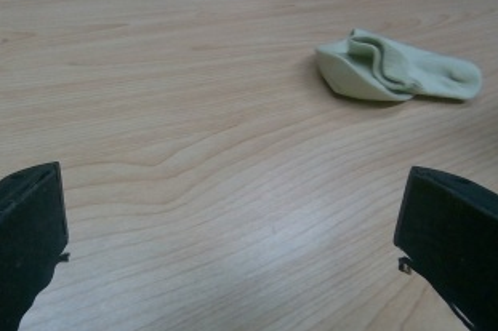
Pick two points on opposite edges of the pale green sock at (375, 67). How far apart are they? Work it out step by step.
True size ≈ 12.0 cm
Endpoints: (318, 53), (476, 93)
Size in the image = √((476 − 318)² + (93 − 53)²) = 163 px
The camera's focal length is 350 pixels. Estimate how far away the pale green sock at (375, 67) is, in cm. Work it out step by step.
Depth = focal length × true size ÷ size in the image = 350 × 12.0 ÷ 163 = 25.8 cm
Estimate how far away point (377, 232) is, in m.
0.161
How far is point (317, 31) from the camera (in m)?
0.316
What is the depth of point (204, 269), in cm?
14.0
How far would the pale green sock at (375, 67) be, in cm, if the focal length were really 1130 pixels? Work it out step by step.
Depth = focal length × true size ÷ size in the image = 1130 × 12.0 ÷ 163 = 83.2 cm
